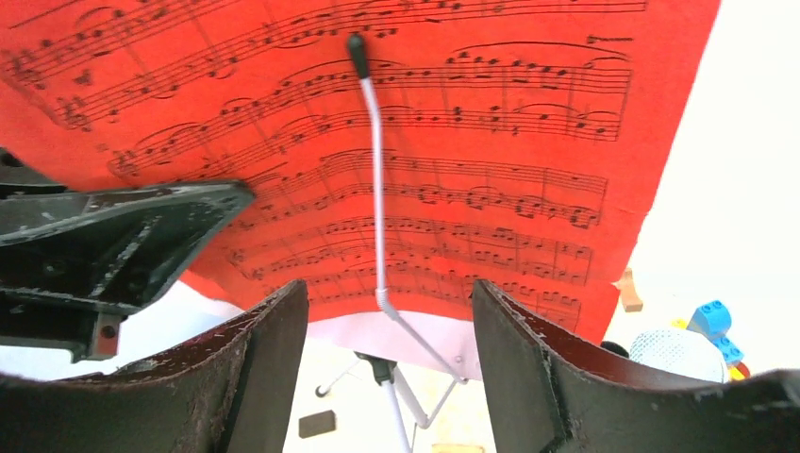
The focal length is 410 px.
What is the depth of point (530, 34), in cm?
11.0
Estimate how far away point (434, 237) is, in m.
0.19
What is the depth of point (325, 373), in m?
0.75
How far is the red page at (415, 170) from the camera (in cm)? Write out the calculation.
Actual size ≈ 20.5 cm
Opposite edges: (40, 170), (661, 170)
Size in the image = 661 - 40 = 621 px
Distance from the camera = focal length × actual size / size in the image = 410 × 20.5 / 621 = 13.5 cm
